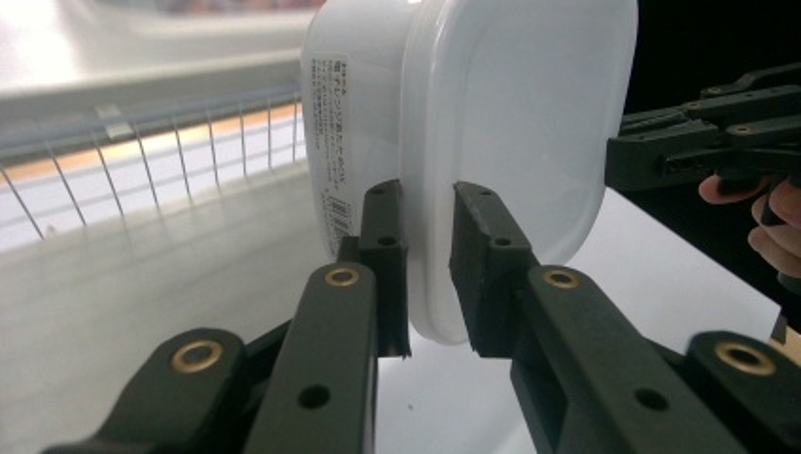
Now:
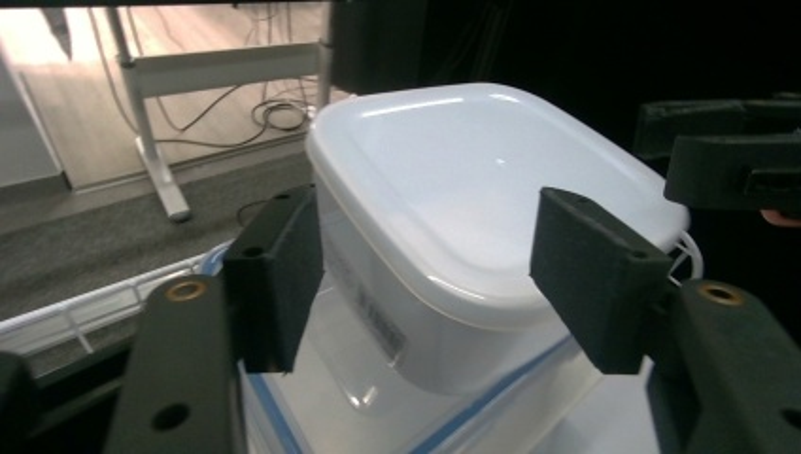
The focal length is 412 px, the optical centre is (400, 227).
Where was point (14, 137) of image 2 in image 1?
out of view
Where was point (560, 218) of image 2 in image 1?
on the gripper
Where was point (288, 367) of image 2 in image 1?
on the gripper
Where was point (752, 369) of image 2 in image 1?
on the gripper
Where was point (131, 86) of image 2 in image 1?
out of view
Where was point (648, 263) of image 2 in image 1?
on the gripper
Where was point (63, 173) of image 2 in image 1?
out of view
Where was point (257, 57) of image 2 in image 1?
out of view
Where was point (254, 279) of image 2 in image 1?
on the gripper
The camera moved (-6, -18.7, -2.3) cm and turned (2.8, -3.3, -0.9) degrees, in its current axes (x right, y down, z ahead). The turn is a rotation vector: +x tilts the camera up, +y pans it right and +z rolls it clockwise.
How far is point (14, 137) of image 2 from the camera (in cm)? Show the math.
Same point in image 1: out of view, so can't triangulate
Estimated depth ≈ 118.5 cm
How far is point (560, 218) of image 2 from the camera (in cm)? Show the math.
Same point in image 1: it moves with the camera, so can't triangulate
Estimated depth ≈ 10.0 cm
